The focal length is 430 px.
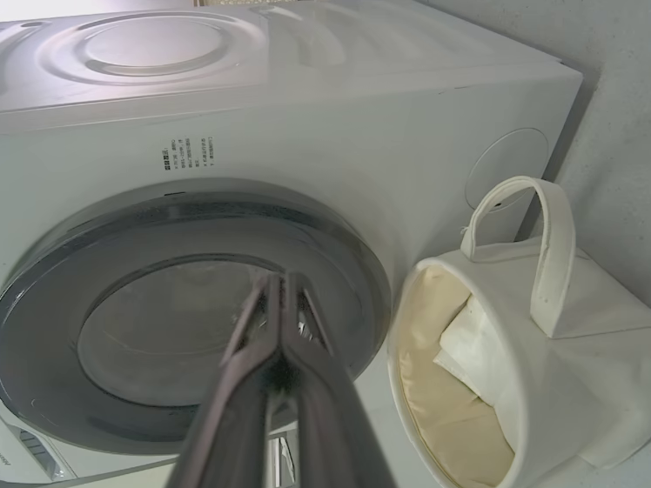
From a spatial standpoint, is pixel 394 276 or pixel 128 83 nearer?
pixel 128 83

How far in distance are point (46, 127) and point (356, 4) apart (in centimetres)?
58.3

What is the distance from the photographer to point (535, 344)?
39.2cm

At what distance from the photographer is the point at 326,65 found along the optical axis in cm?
46.1

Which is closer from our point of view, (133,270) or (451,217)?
(133,270)

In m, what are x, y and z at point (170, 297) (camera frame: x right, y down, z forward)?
(-0.204, 0.072, 0.548)

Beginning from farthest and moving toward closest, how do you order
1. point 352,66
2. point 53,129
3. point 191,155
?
1. point 352,66
2. point 191,155
3. point 53,129

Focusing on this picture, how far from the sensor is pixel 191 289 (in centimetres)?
55.4

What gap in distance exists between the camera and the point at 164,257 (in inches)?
16.55

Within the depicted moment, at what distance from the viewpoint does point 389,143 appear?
0.45 m

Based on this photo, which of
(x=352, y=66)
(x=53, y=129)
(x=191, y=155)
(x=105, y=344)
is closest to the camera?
(x=53, y=129)

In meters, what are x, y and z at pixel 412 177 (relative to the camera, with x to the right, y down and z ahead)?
(0.098, -0.075, 0.491)

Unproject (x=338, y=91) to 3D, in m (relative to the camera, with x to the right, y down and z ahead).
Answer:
(0.011, -0.145, 0.403)

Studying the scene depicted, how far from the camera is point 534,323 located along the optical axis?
0.40 m

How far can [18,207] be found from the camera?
36.4cm

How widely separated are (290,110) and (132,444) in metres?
0.52

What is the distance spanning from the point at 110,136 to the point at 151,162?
0.140 ft

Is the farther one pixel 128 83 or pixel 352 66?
pixel 352 66

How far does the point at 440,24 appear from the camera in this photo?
633 mm

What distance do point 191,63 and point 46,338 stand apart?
34.5cm

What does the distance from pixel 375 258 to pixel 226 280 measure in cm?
20.1

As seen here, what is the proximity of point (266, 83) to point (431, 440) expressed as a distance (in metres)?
0.52

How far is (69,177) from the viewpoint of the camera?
0.36m
